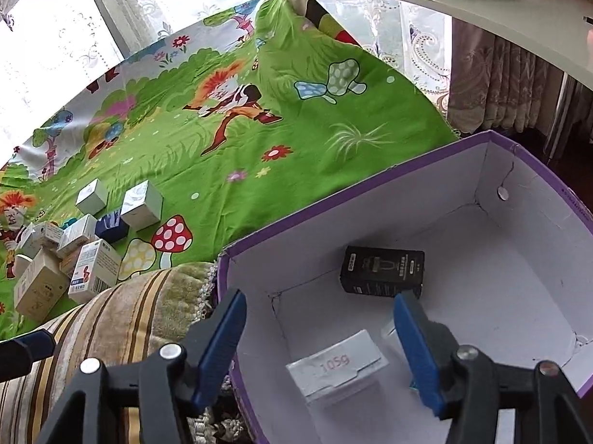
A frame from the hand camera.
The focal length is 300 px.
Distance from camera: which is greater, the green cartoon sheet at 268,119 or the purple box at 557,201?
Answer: The green cartoon sheet.
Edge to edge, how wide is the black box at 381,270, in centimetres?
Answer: 5.0 cm.
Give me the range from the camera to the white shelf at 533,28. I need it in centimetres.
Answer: 24.3 cm.
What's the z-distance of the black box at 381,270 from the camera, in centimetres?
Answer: 28.5 cm.
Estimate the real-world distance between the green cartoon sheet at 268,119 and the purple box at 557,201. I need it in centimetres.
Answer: 35.8 cm.
